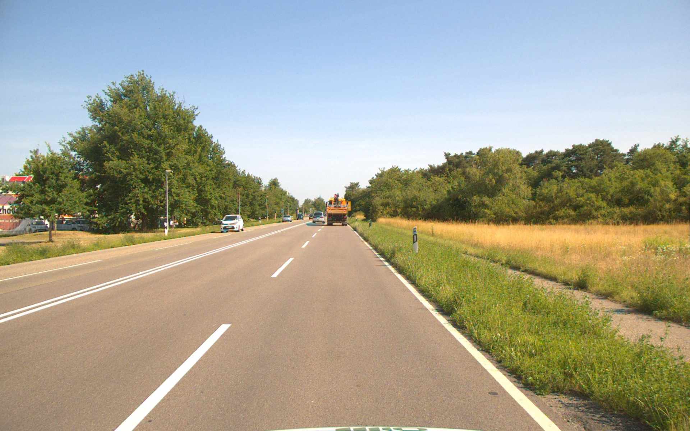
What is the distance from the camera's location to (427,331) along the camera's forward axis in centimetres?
780

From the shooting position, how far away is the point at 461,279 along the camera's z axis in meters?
11.4

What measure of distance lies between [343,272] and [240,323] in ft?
24.6

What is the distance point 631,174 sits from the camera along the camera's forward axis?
6807cm

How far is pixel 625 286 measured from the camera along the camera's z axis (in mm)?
11258

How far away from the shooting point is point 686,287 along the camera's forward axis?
29.3ft

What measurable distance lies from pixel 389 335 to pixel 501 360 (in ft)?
5.34

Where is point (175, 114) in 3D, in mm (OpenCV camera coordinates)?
(-18736, -9995, 62254)

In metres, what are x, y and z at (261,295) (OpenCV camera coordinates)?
(-1.69, 1.49, 10.92)

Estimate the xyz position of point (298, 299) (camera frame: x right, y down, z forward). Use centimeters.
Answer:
(-94, 151, 1050)

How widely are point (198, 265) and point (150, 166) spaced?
4381 cm

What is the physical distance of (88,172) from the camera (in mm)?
69776

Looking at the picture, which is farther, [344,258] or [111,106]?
[111,106]

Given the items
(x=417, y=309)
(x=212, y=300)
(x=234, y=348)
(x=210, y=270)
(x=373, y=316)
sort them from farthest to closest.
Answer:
(x=210, y=270)
(x=212, y=300)
(x=417, y=309)
(x=373, y=316)
(x=234, y=348)

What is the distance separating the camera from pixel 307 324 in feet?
26.7

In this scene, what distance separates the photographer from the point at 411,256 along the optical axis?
51.8 ft

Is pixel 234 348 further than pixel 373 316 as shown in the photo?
No

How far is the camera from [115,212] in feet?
194

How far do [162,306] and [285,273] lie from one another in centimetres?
560

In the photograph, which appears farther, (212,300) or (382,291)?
(382,291)

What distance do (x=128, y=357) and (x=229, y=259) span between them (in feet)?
42.0

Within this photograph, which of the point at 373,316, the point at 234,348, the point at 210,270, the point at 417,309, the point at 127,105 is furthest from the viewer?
the point at 127,105

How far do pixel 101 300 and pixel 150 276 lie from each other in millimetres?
3893
